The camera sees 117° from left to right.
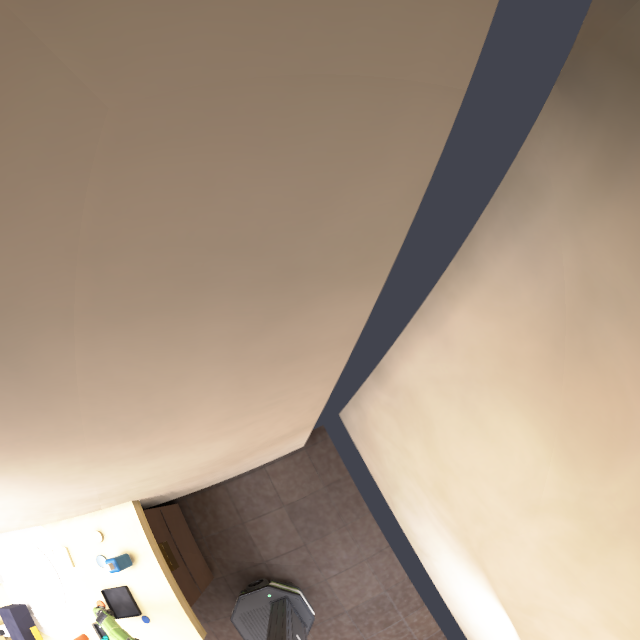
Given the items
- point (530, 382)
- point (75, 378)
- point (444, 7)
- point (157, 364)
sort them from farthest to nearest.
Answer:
point (530, 382) → point (157, 364) → point (75, 378) → point (444, 7)

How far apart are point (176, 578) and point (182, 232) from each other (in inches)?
73.47

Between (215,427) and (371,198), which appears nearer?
(371,198)

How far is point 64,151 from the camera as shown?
84 millimetres

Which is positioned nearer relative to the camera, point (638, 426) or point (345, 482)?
point (638, 426)

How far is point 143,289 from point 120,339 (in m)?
0.058

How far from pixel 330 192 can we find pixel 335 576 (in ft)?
7.843

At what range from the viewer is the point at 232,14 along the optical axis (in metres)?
0.074

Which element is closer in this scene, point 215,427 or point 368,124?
point 368,124

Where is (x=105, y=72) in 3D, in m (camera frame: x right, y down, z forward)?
(-0.079, -0.091, 0.069)

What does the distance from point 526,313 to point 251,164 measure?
1.952 feet

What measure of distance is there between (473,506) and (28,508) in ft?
4.909

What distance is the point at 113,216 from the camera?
0.411 feet

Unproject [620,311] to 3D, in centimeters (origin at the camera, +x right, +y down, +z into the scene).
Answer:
(47.6, -1.3, 33.3)

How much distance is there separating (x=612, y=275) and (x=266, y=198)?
0.512 m

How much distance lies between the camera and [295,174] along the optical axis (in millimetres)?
164

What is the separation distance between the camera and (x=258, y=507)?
6.153 feet

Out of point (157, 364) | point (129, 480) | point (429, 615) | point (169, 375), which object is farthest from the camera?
point (429, 615)

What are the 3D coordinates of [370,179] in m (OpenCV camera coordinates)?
(0.034, -0.095, 0.194)

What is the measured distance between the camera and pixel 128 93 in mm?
82

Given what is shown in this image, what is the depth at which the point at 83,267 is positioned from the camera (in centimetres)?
13.7

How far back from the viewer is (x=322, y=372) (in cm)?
55.7

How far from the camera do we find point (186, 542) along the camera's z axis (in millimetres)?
1550
